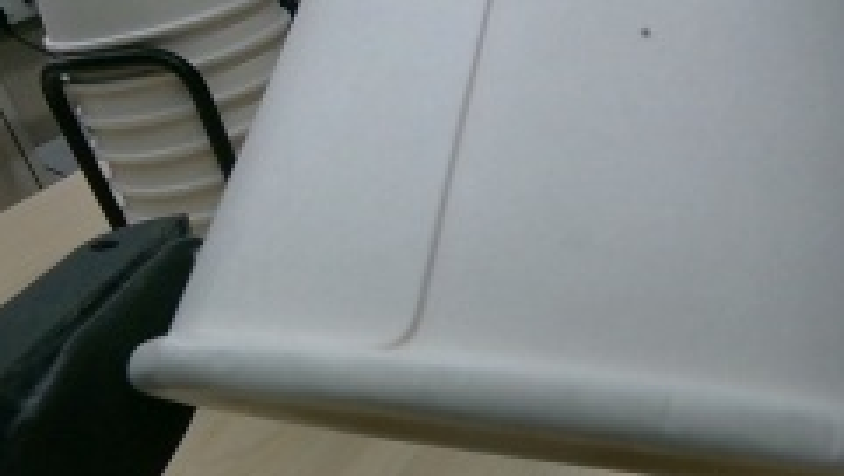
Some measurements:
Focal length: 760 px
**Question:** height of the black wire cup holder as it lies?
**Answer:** It stands 5.1 inches high.

